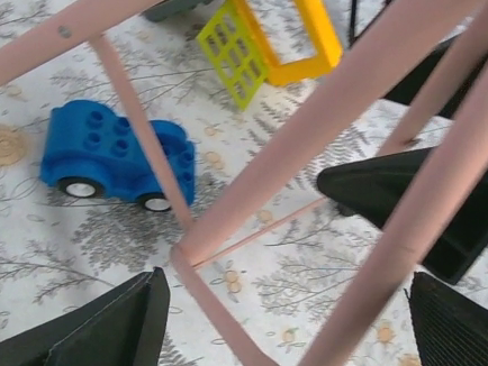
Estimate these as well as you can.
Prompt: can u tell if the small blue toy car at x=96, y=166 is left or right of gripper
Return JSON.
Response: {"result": "left"}

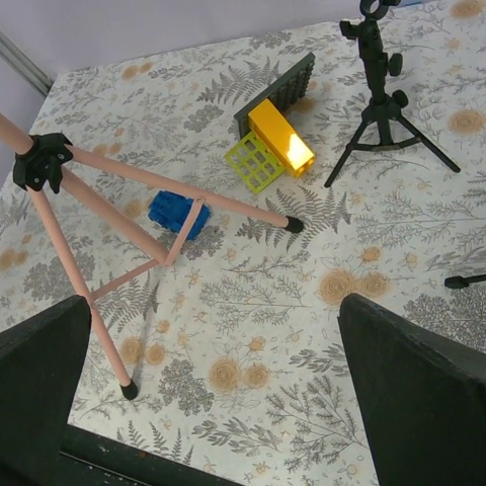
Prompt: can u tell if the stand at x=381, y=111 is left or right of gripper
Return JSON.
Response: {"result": "right"}

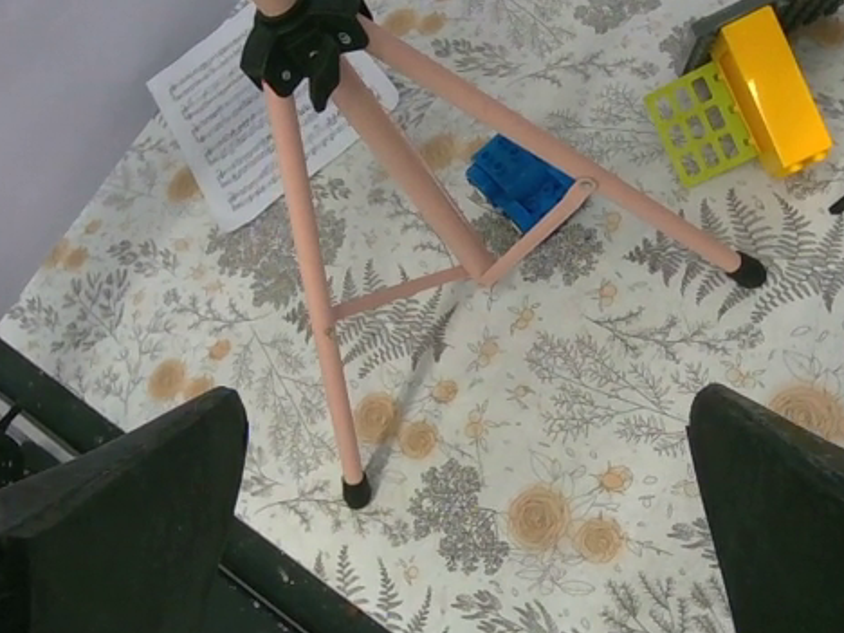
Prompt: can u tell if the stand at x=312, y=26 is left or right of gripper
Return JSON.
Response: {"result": "left"}

